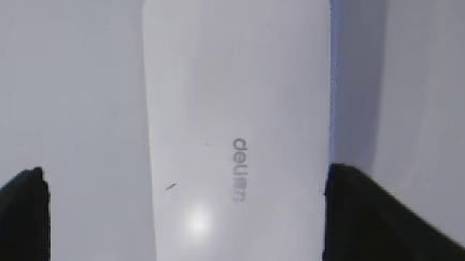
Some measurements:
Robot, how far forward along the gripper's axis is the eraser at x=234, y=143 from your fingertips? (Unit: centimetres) 5.7 cm more.
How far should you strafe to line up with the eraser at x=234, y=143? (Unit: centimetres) Roughly 1.8 cm to the right for the eraser at x=234, y=143.
